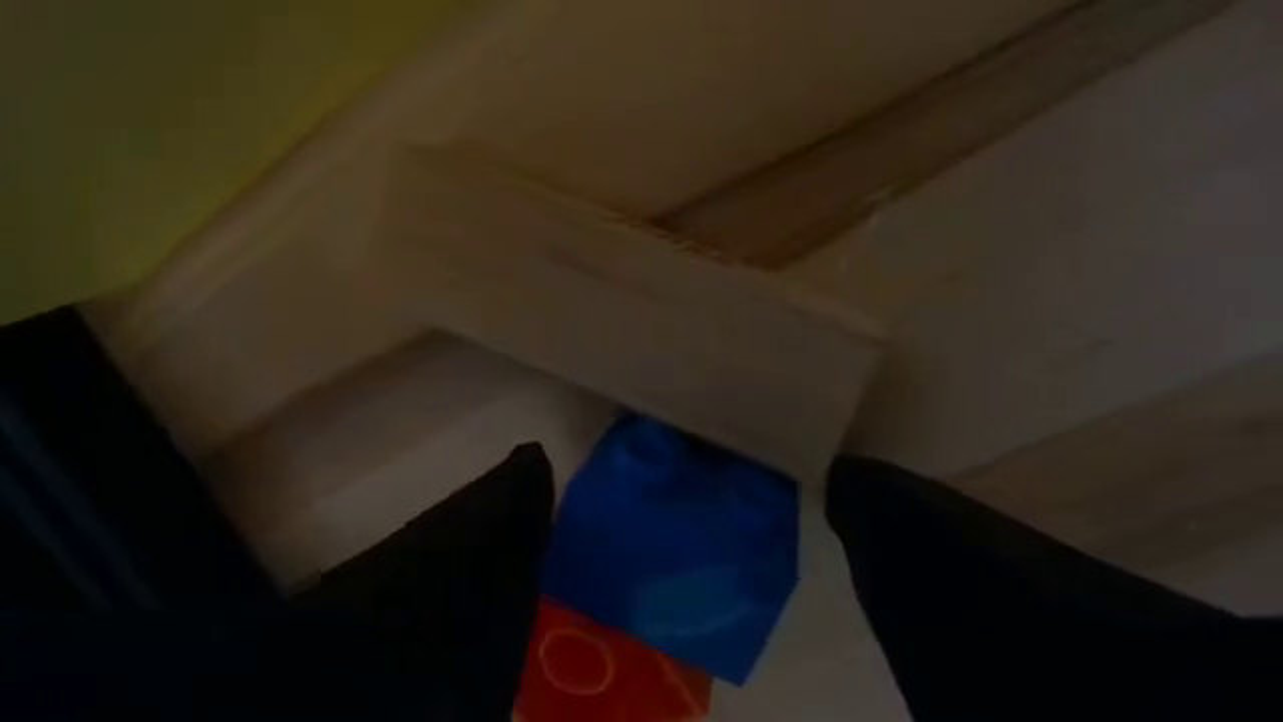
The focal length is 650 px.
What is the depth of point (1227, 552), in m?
0.096
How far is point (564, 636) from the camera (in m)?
0.097
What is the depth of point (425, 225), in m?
0.099
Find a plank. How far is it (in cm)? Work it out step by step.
Position in the image: (524, 269)
Edges: (388, 215), (854, 405)
Size in pixels = √((854 − 388)² + (405 − 215)²) = 503 px
True size ≈ 7.5 cm
Distance from the camera = focal length × true size ÷ size in pixels = 650 × 7.5 ÷ 503 = 9.7 cm
